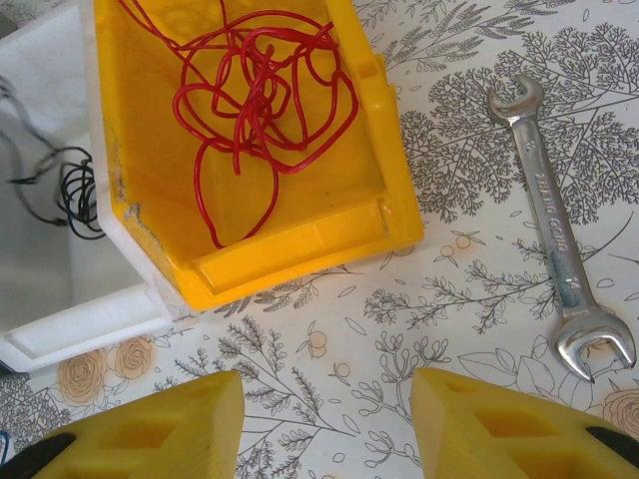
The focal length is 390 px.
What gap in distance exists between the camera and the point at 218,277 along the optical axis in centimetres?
18.7

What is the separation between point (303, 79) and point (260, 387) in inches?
7.24

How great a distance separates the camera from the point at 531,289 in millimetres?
182

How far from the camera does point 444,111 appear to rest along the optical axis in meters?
0.21

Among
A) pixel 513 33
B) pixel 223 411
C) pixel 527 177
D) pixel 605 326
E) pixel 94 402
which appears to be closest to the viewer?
pixel 223 411

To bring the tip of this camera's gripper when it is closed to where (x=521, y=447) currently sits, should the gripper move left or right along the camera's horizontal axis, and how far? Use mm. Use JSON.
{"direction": "right", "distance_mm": 29}

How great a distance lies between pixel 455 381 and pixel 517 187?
14.3 cm

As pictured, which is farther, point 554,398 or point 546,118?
point 546,118

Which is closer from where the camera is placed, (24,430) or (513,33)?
(513,33)

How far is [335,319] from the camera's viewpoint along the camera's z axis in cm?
20.7

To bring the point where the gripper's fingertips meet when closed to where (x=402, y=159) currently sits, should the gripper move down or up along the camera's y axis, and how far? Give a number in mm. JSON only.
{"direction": "up", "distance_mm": 67}

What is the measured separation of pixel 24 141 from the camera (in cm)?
26.8

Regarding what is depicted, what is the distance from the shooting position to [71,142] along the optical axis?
29.6 centimetres

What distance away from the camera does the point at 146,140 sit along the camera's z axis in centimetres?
19.1

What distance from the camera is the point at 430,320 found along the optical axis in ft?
0.63

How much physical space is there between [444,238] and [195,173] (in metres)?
0.14

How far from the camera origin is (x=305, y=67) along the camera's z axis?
24.3 cm

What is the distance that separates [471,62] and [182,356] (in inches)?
9.34

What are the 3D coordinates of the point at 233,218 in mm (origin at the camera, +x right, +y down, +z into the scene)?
(-53, -13, 233)

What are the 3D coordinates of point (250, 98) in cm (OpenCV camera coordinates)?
(-3.5, -6.9, 19.0)

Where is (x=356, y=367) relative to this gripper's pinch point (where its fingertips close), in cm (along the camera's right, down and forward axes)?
(1.6, 3.0, 10.5)

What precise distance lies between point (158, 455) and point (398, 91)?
21.7 cm

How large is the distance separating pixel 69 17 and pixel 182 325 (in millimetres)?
184

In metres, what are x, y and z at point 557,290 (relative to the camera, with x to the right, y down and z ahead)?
(0.107, 0.024, 0.176)

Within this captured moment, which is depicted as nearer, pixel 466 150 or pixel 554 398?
pixel 554 398

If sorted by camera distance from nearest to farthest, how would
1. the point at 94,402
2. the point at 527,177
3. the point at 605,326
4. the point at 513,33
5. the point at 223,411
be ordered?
the point at 223,411 < the point at 605,326 < the point at 527,177 < the point at 513,33 < the point at 94,402

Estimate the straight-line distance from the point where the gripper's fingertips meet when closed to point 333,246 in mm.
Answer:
91
